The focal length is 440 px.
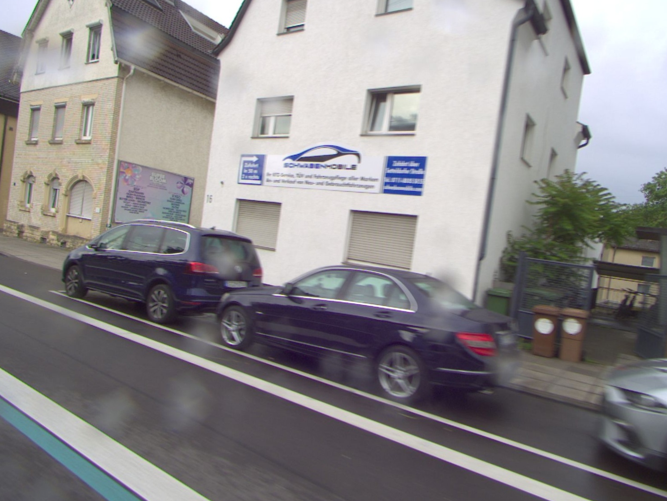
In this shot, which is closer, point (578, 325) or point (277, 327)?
point (277, 327)

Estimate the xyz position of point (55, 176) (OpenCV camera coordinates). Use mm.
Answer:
(-13172, -3361, 22097)

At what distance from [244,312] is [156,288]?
2490 mm

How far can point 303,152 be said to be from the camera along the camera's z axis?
12.5 m

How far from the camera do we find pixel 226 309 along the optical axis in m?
6.78

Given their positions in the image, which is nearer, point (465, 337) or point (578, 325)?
point (465, 337)

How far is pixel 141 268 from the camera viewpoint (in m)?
8.19

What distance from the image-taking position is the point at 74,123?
2123 centimetres

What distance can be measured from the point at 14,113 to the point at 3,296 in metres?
23.4

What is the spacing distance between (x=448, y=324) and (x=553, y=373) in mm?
3325

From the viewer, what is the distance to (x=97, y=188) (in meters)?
19.6

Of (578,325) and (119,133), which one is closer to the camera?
(578,325)

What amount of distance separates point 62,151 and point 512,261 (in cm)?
2079

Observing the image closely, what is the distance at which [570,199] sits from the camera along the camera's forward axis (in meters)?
10.6

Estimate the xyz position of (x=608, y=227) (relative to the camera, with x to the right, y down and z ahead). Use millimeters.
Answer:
(9274, -742, 14370)

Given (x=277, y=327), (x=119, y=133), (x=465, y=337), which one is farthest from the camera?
(x=119, y=133)

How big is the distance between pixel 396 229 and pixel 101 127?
15200mm

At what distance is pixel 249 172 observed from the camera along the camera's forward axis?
13.7m

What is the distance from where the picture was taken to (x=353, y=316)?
528 cm

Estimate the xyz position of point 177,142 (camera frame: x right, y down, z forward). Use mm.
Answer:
(-7263, -4876, 21456)

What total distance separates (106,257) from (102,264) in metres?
0.14

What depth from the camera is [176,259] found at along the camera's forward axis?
7.66 m

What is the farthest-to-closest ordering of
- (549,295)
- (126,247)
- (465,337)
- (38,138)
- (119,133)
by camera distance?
1. (38,138)
2. (119,133)
3. (549,295)
4. (126,247)
5. (465,337)
